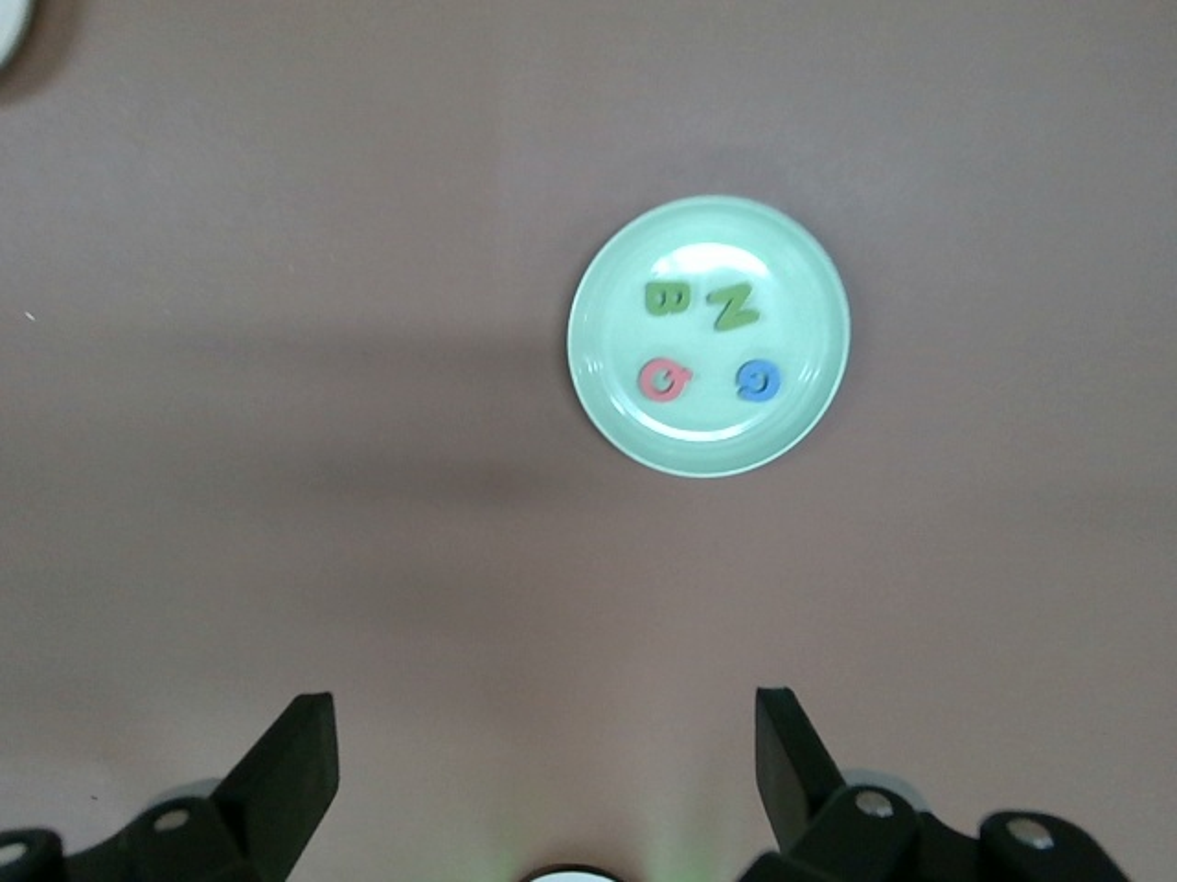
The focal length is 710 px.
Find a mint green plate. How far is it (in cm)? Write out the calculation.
Location: (708, 326)
Edge pixels: (569, 337), (848, 337)
Size in pixels = 848 - 569 = 279 px
Real size ≈ 19.7 cm
Distance = focal length * real size / size in pixels = 710 * 19.7 / 279 = 50.1 cm
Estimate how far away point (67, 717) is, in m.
0.643
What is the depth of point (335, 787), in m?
0.148
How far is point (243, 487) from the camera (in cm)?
57.5
